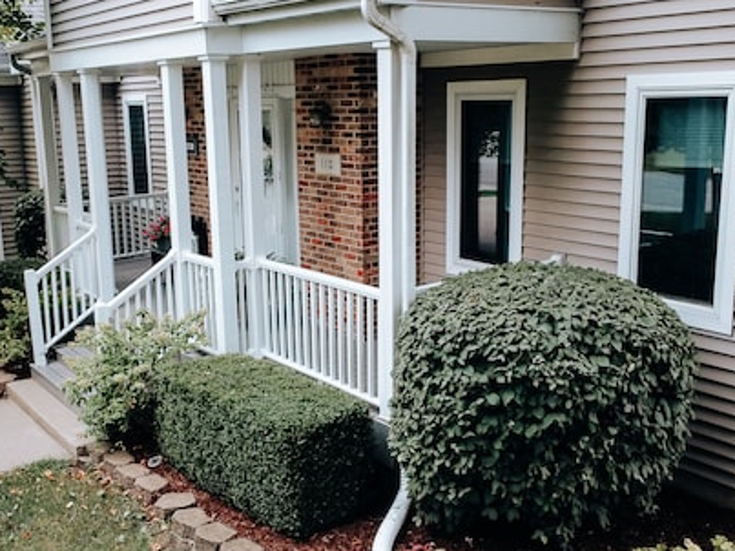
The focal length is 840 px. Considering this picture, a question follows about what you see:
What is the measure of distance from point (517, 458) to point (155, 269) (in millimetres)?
4180

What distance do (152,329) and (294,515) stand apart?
246 cm

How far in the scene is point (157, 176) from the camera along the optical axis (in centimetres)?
1246

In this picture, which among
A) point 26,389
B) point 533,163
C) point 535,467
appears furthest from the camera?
point 26,389

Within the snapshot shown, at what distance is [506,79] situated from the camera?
22.5 ft

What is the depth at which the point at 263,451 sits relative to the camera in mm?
5336

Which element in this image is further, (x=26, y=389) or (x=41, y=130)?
(x=41, y=130)

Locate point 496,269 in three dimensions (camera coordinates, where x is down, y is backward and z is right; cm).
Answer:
(-4, -571, 87)

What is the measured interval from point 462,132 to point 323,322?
216 cm

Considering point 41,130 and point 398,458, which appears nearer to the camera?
point 398,458

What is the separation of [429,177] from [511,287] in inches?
106

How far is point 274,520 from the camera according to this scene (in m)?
5.41

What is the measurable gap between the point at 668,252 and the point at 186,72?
6316mm

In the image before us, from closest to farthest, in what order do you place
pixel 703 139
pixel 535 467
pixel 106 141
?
pixel 535 467 → pixel 703 139 → pixel 106 141

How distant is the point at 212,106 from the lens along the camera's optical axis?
273 inches

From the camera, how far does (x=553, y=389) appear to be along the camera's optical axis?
4.56m

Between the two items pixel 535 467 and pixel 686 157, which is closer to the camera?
pixel 535 467

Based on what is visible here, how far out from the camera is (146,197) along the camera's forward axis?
11.7 meters

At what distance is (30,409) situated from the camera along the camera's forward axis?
798cm

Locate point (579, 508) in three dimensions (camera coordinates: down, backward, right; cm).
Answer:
(132, -484, 120)

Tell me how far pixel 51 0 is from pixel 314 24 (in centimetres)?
510

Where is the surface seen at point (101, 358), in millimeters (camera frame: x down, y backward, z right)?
(692, -6854, -2220)

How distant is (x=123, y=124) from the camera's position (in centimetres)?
1324
